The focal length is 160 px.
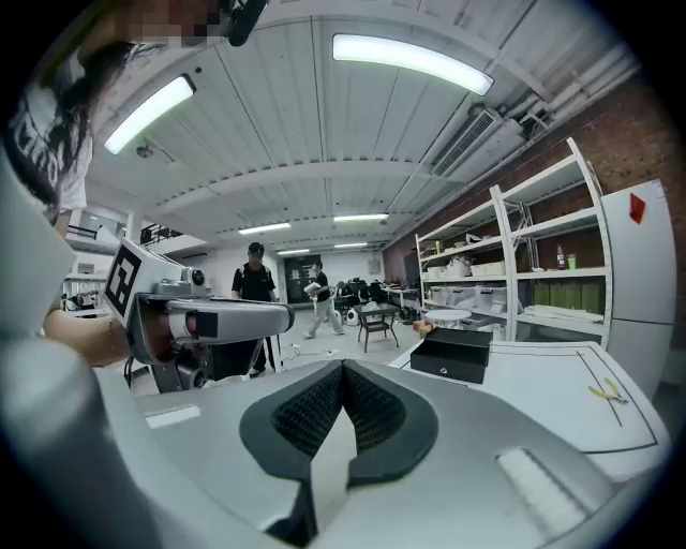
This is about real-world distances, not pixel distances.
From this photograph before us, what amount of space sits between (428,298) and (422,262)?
82.3 centimetres

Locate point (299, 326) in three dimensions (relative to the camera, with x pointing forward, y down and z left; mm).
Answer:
(4299, 1340, 1157)

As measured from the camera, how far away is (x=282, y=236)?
202.70 inches

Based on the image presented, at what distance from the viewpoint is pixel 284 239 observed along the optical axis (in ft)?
17.95

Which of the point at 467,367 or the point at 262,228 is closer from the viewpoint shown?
the point at 467,367

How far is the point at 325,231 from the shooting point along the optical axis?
5.19 meters

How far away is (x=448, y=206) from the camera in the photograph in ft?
9.51

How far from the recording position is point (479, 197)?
207.0 centimetres

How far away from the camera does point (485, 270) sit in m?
1.63

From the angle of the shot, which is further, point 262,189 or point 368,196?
point 368,196

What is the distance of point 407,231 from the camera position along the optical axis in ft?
15.75

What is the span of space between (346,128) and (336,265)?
14.330 feet

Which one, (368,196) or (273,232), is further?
(273,232)

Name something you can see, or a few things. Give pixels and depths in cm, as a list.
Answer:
- box (457, 352): 48.0 cm

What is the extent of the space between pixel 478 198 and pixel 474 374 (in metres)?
3.07

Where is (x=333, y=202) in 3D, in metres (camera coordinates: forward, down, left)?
(3.443, -1.711, 0.171)

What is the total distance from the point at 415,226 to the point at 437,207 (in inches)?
47.32

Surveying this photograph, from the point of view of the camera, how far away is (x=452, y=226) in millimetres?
2291
